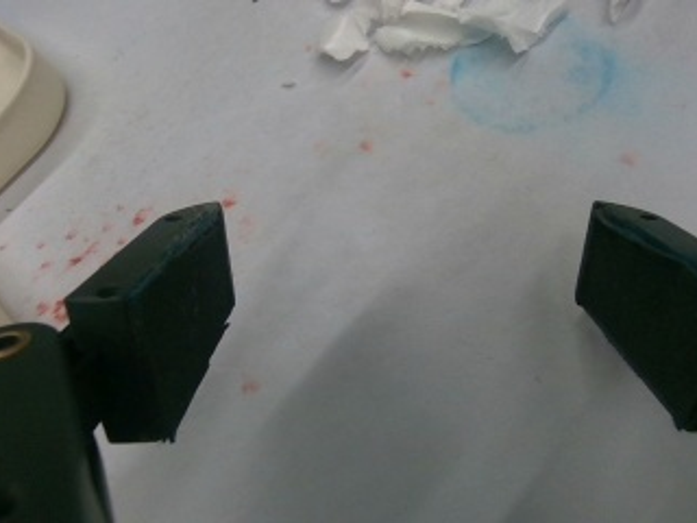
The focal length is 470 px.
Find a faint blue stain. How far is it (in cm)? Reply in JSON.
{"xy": [521, 92], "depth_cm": 13.4}
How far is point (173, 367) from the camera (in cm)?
7.5
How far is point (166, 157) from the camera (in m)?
0.161
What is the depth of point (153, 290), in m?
0.070
